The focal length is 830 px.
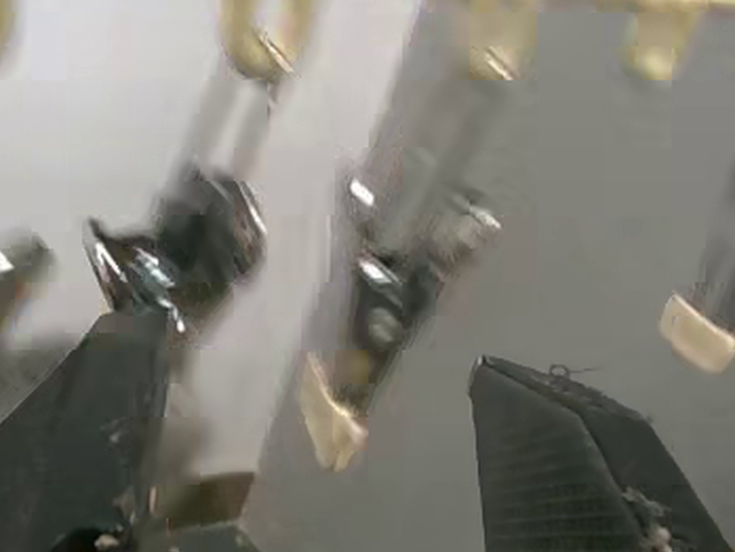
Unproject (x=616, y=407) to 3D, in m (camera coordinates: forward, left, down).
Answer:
(0.090, -0.025, 0.014)

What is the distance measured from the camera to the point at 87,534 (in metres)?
0.062

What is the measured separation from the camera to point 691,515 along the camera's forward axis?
74 millimetres

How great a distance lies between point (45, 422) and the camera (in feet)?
0.242

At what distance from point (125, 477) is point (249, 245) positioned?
0.200 ft

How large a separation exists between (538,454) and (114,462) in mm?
44

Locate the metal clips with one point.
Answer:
(207, 230)

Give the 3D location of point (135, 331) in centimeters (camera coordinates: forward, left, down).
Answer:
(9.1, 2.6, 0.6)

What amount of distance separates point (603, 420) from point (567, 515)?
1.0 centimetres

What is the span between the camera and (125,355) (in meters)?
0.085

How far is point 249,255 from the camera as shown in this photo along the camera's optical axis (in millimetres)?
127

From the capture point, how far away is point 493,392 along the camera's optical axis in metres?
0.102

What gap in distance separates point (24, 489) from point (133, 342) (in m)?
0.026

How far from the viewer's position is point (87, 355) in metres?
0.085

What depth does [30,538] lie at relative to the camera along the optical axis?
0.197 ft
